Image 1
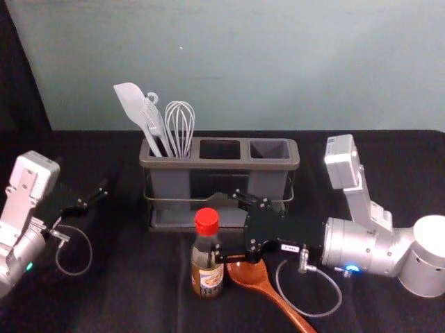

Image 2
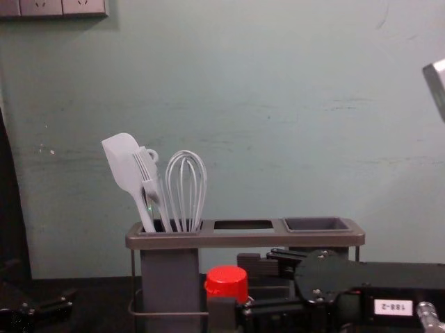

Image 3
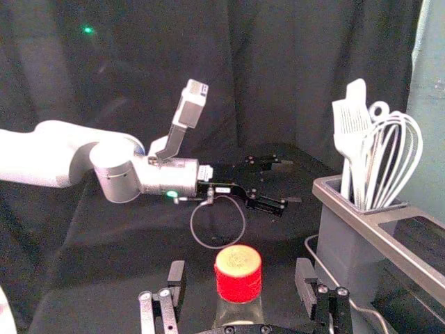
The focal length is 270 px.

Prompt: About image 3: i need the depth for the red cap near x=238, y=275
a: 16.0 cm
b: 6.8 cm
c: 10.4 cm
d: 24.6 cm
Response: a

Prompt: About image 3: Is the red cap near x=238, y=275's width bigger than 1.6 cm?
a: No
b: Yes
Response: b

